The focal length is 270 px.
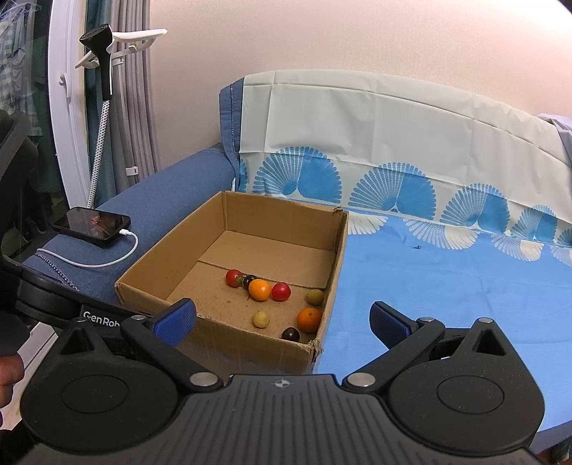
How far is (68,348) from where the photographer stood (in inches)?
2.49

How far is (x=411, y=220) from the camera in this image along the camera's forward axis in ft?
2.389

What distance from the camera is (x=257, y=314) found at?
0.399 metres

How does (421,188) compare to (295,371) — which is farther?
(421,188)

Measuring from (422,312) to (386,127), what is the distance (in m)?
0.516

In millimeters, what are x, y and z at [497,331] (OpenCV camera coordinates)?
(77, 33, 70)

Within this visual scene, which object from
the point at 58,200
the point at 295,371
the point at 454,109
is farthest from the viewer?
the point at 58,200

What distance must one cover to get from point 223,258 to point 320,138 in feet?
1.456

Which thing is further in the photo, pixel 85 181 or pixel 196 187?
pixel 85 181

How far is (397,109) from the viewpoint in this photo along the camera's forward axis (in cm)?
65.8

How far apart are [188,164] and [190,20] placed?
66.5cm

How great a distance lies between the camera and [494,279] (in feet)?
1.685

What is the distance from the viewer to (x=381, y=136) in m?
0.696

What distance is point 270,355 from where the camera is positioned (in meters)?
0.279

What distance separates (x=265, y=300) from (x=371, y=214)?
0.451 metres

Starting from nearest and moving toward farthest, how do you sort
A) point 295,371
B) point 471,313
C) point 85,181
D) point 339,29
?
point 295,371 < point 471,313 < point 339,29 < point 85,181

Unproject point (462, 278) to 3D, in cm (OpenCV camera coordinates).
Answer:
(42.2, 9.0, 52.6)

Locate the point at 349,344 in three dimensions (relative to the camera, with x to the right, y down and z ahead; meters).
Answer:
(0.107, 0.170, 0.405)

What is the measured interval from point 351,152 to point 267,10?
61.7cm

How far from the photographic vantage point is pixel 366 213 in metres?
0.760

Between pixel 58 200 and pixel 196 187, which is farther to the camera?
pixel 58 200

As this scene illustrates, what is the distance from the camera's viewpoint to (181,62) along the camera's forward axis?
851 millimetres

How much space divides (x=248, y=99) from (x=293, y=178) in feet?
0.938
